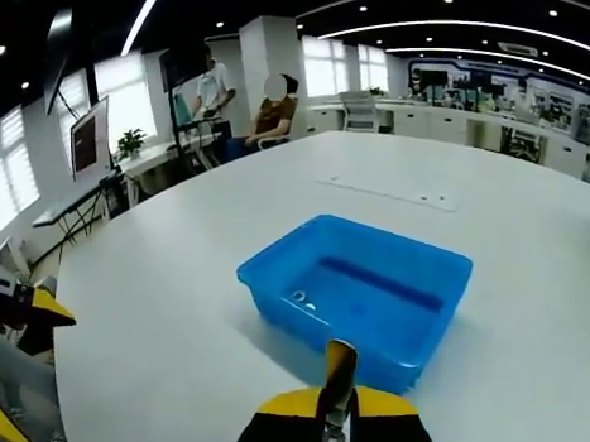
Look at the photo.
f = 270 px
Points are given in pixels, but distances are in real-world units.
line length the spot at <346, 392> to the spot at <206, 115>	2.56 m
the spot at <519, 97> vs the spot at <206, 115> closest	the spot at <206, 115>
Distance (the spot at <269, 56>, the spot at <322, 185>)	4.10 m
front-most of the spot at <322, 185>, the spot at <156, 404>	the spot at <156, 404>
